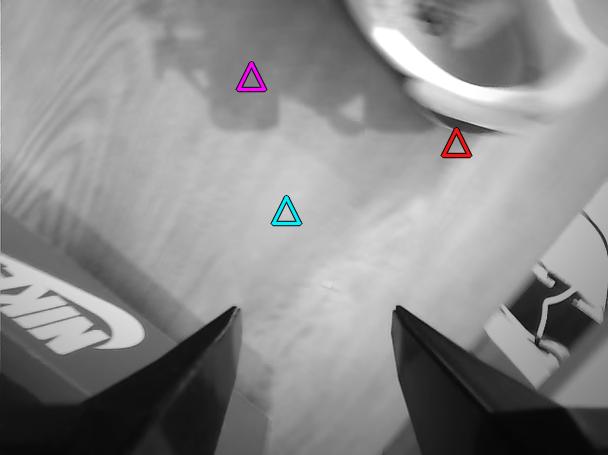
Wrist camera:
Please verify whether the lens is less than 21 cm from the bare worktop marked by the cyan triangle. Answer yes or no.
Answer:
No
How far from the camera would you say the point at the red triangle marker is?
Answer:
26.3 cm
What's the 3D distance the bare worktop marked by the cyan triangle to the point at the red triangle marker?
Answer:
11.3 cm
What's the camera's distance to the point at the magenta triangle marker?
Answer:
26.2 cm
